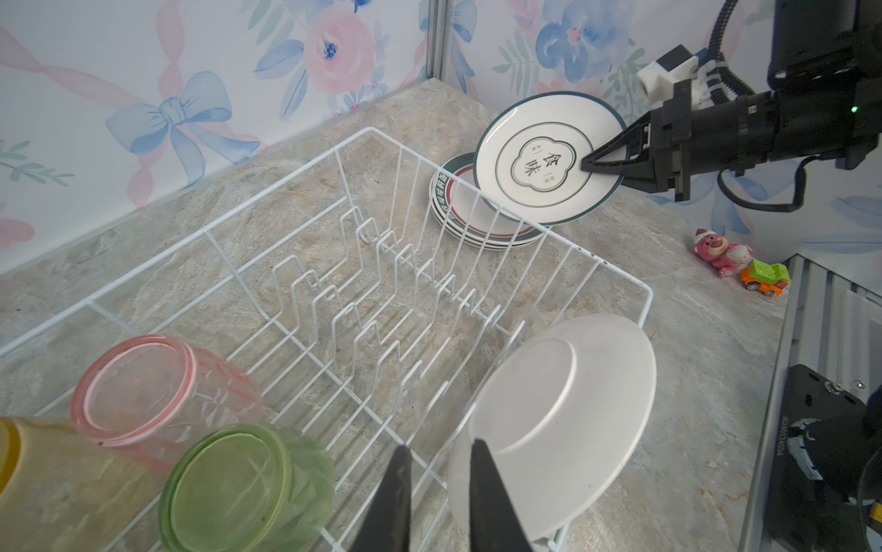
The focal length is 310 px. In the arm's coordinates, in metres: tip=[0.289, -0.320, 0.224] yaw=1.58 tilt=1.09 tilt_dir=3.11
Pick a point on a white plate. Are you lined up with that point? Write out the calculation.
White plate: at (537, 140)
Where the gripper would land if lowered vertically: (415, 502)
Error right in the picture ≈ 0.149 m
Error up in the picture ≈ 0.360 m
Picture right, in the arm's axes = (cos(yaw), sin(yaw)) = (cos(1.58), sin(1.58)) = (-0.009, 1.000)
Picture up, in the arm's axes = (-sin(yaw), cos(yaw)) = (-1.000, -0.009)
Move = error right × picture right + error up × picture up = 0.149 × (-0.009, 1.000) + 0.360 × (-1.000, -0.009) = (-0.361, 0.146) m
Target = tip + move = (0.289, -0.320) + (-0.361, 0.146) = (-0.072, -0.174) m
Length of the move = √((-0.361)² + 0.146²) = 0.389 m
Lined up (within 0.02 m)? 0.389 ≥ 0.02, so no
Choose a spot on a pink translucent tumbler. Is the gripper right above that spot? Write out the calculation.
Pink translucent tumbler: at (161, 392)
Where the gripper would land if lowered vertically: (415, 502)
Error right in the picture ≈ -0.160 m
Error up in the picture ≈ 0.048 m
Picture right, in the arm's axes = (cos(yaw), sin(yaw)) = (cos(1.58), sin(1.58)) = (-0.009, 1.000)
Picture up, in the arm's axes = (-sin(yaw), cos(yaw)) = (-1.000, -0.009)
Move = error right × picture right + error up × picture up = -0.160 × (-0.009, 1.000) + 0.048 × (-1.000, -0.009) = (-0.047, -0.160) m
Target = tip + move = (0.289, -0.320) + (-0.047, -0.160) = (0.242, -0.480) m
Length of the move = √((-0.047)² + (-0.160)²) = 0.167 m
Lined up (within 0.02 m)? 0.167 ≥ 0.02, so no
